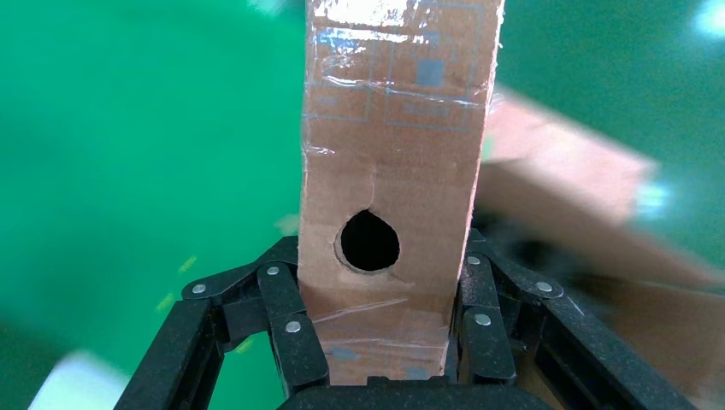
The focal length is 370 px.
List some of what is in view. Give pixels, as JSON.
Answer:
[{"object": "cardboard box", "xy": [397, 154]}]

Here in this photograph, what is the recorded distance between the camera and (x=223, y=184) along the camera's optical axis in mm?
525

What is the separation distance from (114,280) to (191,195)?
0.161 m

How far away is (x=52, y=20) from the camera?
53.0 cm

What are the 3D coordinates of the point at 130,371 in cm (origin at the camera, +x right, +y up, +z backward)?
(-32.8, -22.8, -51.6)

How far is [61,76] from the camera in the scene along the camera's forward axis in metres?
0.529

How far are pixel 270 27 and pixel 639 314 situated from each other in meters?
0.590

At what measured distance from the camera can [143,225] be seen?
0.524 meters

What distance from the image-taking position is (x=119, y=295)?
1.708ft

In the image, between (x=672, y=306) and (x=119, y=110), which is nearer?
(x=672, y=306)

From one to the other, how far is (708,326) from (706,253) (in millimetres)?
235

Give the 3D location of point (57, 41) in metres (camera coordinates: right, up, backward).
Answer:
(-0.441, 0.241, -0.530)

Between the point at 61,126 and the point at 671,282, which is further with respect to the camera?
the point at 61,126

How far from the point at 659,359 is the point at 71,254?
72.7 cm

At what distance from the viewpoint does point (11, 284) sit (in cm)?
52.2

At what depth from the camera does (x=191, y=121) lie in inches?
20.81

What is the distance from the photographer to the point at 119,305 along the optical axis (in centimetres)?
52.0
